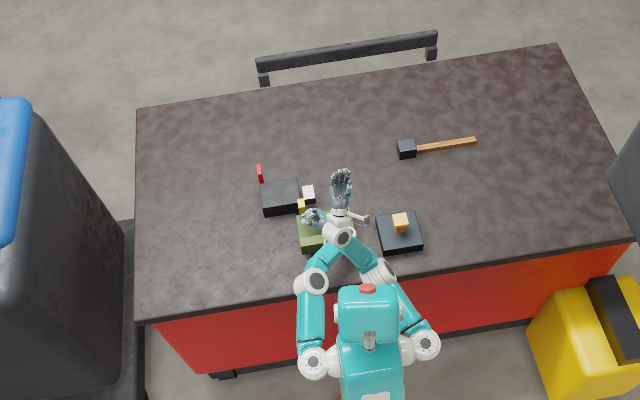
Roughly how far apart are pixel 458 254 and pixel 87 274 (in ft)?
4.300

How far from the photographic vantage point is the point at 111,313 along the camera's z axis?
2.308m

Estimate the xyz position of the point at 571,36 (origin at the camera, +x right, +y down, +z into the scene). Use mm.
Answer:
(1529, -994, 3577)

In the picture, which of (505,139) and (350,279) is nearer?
(350,279)

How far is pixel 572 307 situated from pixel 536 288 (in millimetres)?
157

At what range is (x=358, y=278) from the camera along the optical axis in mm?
1845

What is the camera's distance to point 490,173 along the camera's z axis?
2.021 m

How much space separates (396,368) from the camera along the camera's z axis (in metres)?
1.511

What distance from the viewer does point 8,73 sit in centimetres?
370.2

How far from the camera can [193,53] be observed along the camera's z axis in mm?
3697

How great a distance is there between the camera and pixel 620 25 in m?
3.601

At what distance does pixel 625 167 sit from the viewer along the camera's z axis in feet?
2.271

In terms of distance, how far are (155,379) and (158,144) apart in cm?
110.9

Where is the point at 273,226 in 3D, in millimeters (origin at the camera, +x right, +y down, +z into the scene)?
(-155, 88, 1962)

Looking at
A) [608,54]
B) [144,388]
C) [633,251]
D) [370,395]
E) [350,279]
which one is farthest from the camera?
[608,54]

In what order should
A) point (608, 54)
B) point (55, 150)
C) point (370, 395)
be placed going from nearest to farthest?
point (370, 395)
point (55, 150)
point (608, 54)

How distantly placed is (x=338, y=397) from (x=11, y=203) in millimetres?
1454

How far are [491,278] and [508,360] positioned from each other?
29.04 inches

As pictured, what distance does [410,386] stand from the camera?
254.0cm

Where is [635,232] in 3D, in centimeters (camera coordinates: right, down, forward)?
(37.2, 3.8, 69.4)

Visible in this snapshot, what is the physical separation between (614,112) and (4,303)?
10.111 ft

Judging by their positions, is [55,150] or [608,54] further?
[608,54]
